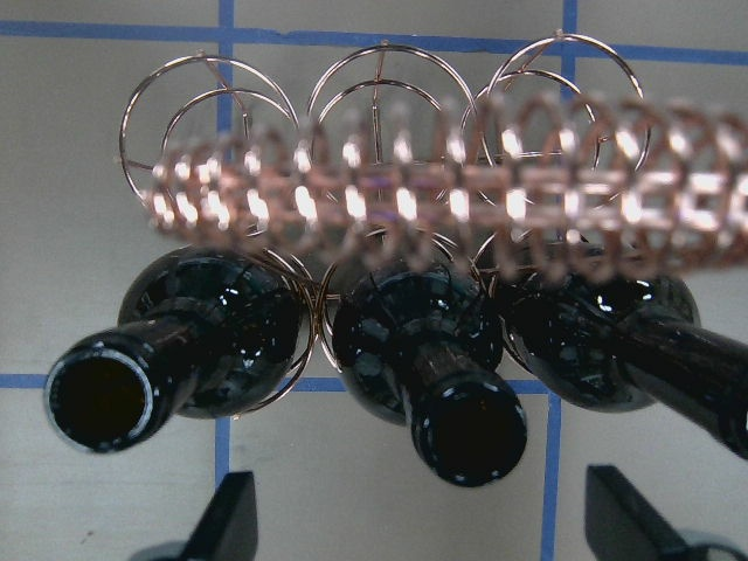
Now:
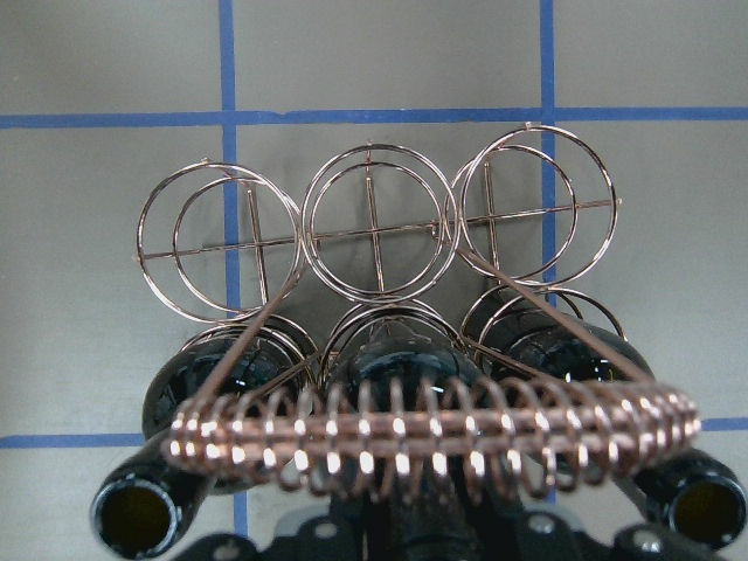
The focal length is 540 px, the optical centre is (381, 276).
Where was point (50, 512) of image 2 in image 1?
[15, 458]
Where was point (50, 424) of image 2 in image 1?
[18, 362]
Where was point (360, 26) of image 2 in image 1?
out of view
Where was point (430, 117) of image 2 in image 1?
[444, 45]
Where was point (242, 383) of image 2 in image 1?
[234, 292]
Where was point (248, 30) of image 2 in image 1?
out of view
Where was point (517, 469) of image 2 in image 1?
moved
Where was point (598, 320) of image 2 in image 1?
hidden
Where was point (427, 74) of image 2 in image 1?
out of view
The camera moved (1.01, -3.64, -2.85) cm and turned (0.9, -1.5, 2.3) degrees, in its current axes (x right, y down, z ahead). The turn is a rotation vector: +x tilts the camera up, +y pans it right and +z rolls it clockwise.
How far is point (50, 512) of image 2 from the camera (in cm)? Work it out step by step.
Same point in image 1: (15, 458)
Lens distortion: small
Corrected for the turn = (15, 458) rotated by (-0.9, 1.5, -2.3) degrees = (41, 478)
Disparity in y = 478 - 512 = -34 px
Pixels from centre = 478 - 276 = 202 px
Depth = (focal length * move down - pixels from centre * move ahead) / disparity = (540 * (-3.64) - 202 * (-2.85)) / (-34) = (-1965.6 - (-575.7)) / (-34) = -1389.9 / (-34) = 40.9 cm
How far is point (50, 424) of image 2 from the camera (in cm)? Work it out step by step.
Same point in image 1: (18, 362)
Lens distortion: small
Corrected for the turn = (18, 362) rotated by (-0.9, 1.5, -2.3) degrees = (41, 383)
Disparity in y = 383 - 424 = -41 px
Pixels from centre = 383 - 276 = 107 px
Depth = (focal length * move down - pixels from centre * move ahead) / disparity = (540 * (-3.64) - 107 * (-2.85)) / (-41) = (-1965.6 - (-304.95)) / (-41) = -1660.65 / (-41) = 40.5 cm
